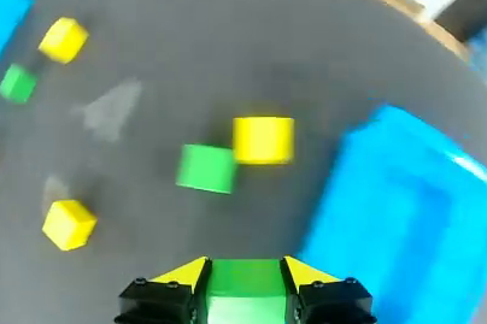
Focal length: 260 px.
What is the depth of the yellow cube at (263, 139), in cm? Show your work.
True size ≈ 3.3 cm
Edges: (263, 116), (263, 164)
Size in the image = 164 - 116 = 48 px
Distance = focal length * true size / size in the image = 260 * 3.3 / 48 = 17.9 cm
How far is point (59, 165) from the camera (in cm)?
19.1
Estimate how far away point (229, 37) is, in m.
0.206
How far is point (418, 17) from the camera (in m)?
1.035
